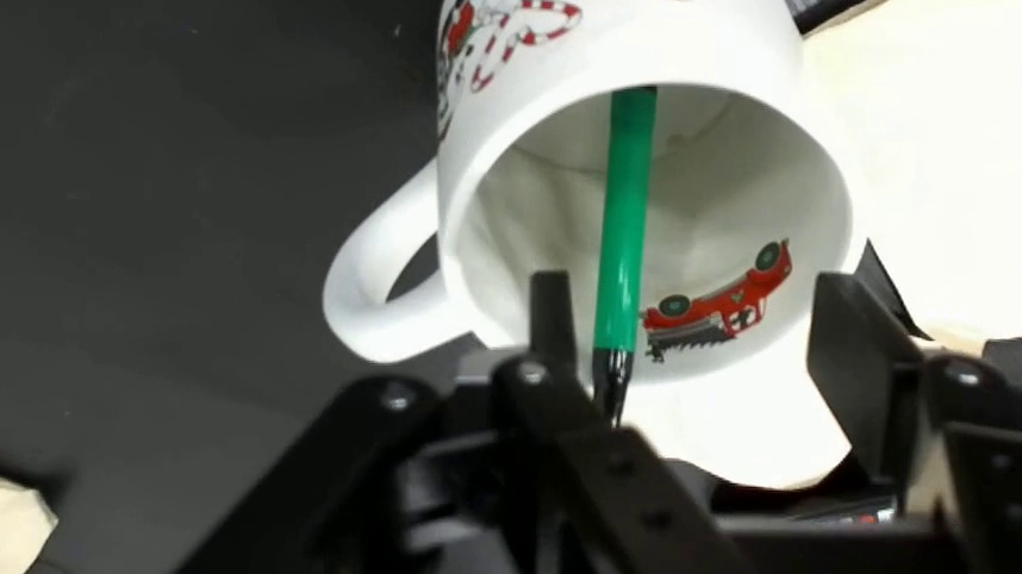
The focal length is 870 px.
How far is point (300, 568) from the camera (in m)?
0.087
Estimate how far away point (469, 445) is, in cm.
11.6
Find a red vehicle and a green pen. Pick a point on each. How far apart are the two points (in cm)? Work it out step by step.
Red vehicle: pixel (727, 299), depth: about 22.0 cm
Green pen: pixel (627, 205), depth: about 21.3 cm
Difference in the image plane: about 3.5 cm
Depth difference = 22.0 - 21.3 = 0.7 cm
Straight-line distance = sqrt(difference in the image plane^2 + depth difference^2) = sqrt(3.5^2 + 0.7^2) = 3.6 cm
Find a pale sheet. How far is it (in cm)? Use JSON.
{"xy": [1014, 120], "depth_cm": 28.6}
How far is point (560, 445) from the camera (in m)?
0.100
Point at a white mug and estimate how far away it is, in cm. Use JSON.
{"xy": [733, 43], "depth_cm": 17.0}
